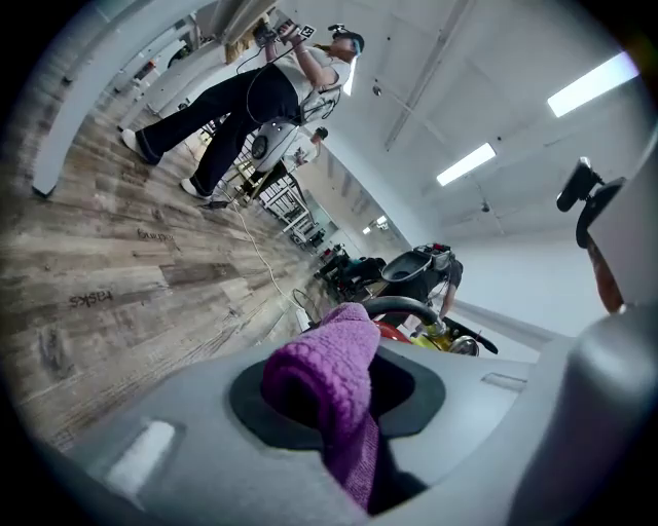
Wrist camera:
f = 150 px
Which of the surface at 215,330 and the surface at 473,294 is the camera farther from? The surface at 473,294.
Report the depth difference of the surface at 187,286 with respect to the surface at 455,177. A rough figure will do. -5 ft.
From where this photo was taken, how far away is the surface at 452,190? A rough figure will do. 8 ft.
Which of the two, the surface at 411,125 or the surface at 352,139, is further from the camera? The surface at 352,139.
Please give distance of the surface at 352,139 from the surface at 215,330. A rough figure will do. 15 ft.
